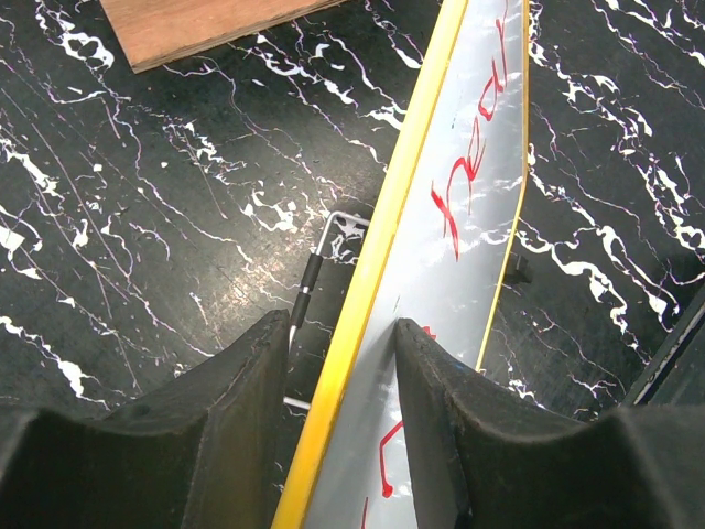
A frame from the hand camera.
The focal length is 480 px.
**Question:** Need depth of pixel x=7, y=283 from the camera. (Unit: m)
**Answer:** approximately 0.336 meters

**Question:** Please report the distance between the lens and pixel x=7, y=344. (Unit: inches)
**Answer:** approximately 13.0 inches

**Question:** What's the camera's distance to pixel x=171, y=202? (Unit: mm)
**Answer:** approximately 365 millimeters

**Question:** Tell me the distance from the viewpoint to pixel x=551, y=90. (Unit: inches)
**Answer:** approximately 17.4 inches

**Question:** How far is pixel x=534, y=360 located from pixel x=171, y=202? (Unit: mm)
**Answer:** approximately 322 millimeters

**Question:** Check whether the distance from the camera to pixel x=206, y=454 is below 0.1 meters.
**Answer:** yes

